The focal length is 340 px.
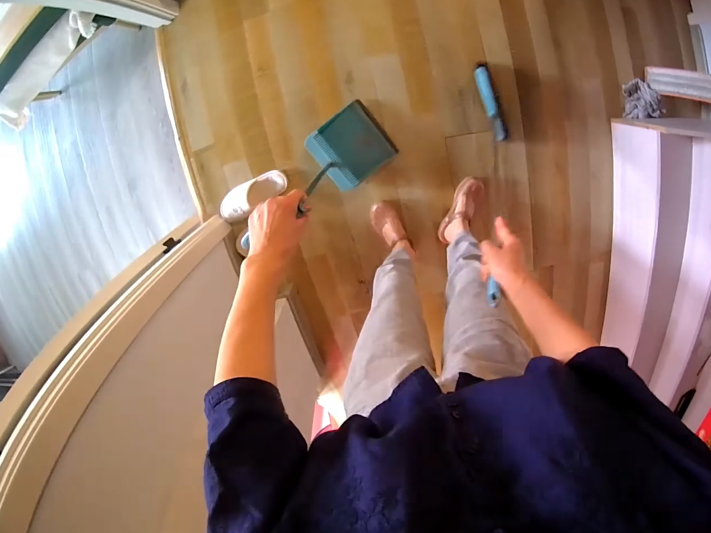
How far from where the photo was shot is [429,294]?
138.3cm

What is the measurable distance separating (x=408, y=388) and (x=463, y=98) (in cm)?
95.5

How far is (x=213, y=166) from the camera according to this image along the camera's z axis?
113.4 centimetres

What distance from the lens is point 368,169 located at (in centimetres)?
106.7

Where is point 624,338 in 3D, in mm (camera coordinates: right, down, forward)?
(1244, 348, 1205)

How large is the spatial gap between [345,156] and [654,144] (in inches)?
41.92

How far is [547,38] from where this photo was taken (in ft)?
2.922

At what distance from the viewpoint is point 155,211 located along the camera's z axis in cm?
121.9

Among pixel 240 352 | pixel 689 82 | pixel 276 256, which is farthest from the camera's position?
pixel 689 82

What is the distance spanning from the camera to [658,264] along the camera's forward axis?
937mm

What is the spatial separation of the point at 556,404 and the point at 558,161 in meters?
1.161

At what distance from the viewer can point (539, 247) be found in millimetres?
1203

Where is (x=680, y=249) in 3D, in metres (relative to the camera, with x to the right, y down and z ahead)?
(1.284, -0.071, 0.896)

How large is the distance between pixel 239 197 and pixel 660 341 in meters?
1.915

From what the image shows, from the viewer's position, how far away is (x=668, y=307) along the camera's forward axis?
1019 mm

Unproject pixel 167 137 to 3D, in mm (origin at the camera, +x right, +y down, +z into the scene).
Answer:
(-732, -477, 1089)

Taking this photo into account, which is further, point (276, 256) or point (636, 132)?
point (636, 132)

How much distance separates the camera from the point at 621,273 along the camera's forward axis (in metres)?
1.168

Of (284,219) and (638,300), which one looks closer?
(284,219)

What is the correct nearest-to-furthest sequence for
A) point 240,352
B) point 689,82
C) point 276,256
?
point 240,352
point 276,256
point 689,82

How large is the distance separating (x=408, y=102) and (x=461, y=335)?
2.584 feet

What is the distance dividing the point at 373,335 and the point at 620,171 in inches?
46.33

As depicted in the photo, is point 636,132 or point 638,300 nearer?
point 636,132
